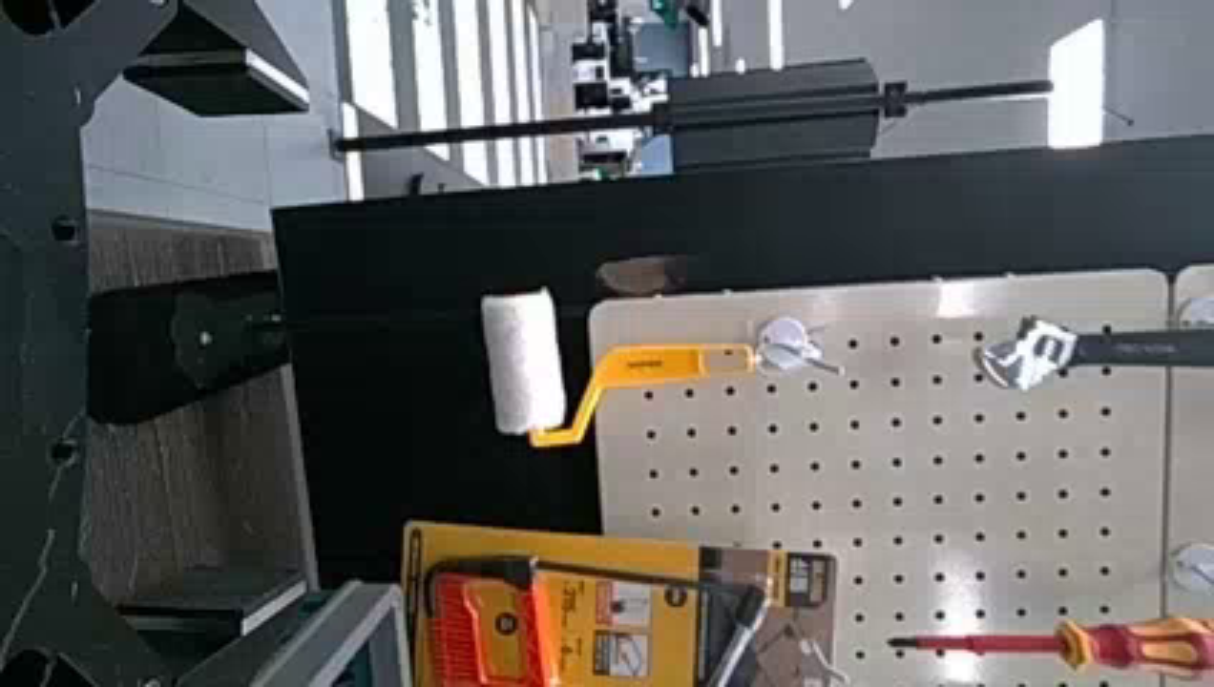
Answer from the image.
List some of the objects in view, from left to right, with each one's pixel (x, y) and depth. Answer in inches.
1. yellow paint roller: [522, 344]; 14.1 in
2. white hook: [783, 347]; 17.1 in
3. white pegboard: [946, 499]; 17.3 in
4. red screwdriver: [1178, 648]; 13.7 in

